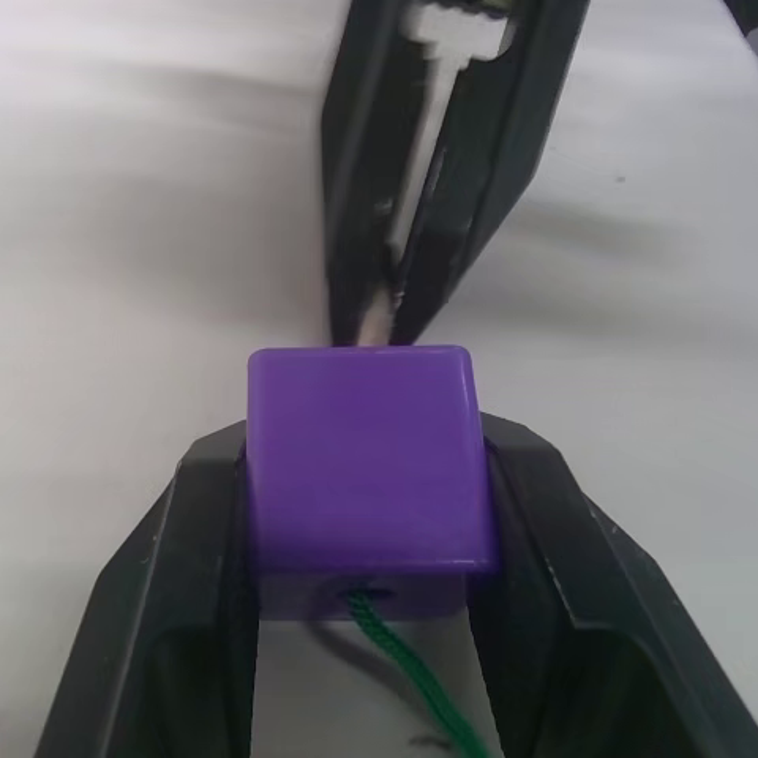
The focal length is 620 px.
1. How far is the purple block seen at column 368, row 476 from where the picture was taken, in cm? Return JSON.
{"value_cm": 7.3}
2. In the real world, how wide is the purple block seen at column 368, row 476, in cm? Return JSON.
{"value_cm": 2.9}
